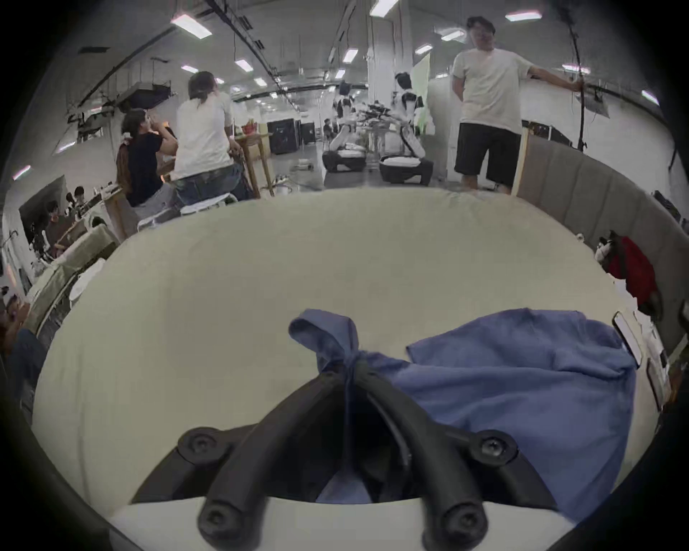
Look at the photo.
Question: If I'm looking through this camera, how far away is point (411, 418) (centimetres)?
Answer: 6.1

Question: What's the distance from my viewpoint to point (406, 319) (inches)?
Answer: 10.3

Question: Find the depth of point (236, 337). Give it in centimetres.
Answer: 24.2

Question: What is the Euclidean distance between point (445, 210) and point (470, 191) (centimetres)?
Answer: 37.3

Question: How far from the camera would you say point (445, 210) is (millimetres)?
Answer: 557

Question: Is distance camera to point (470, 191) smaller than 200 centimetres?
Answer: yep

